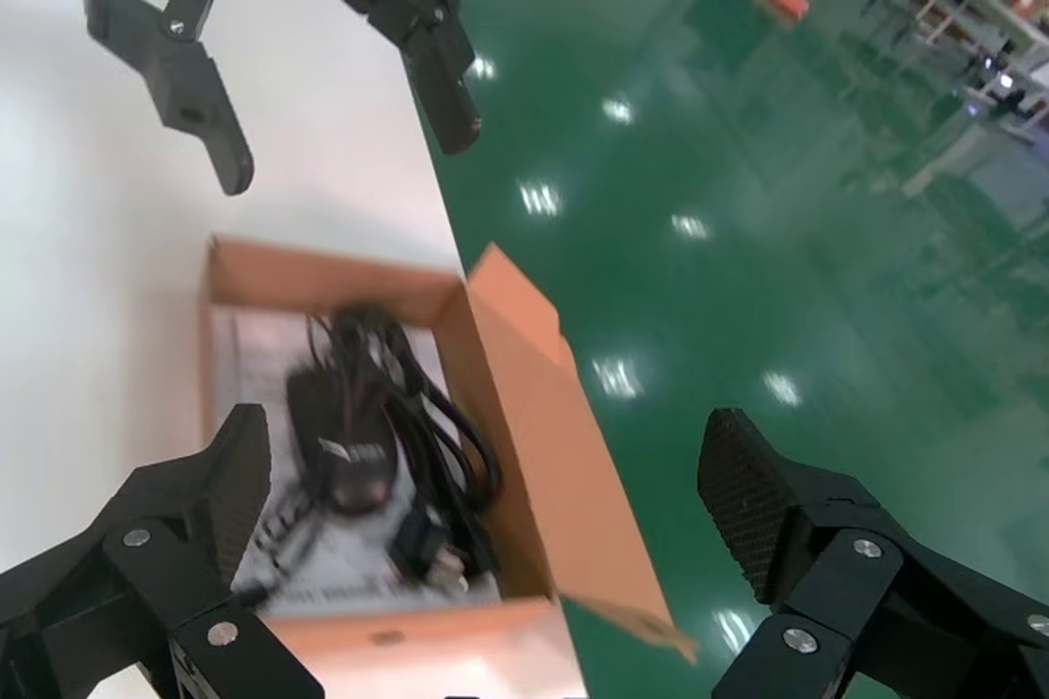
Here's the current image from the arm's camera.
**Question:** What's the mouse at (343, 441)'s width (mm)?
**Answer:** 59 mm

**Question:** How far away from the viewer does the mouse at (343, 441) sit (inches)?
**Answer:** 16.1 in

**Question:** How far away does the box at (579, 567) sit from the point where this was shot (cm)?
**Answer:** 45.1 cm

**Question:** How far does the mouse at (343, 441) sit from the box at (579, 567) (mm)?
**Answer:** 177 mm

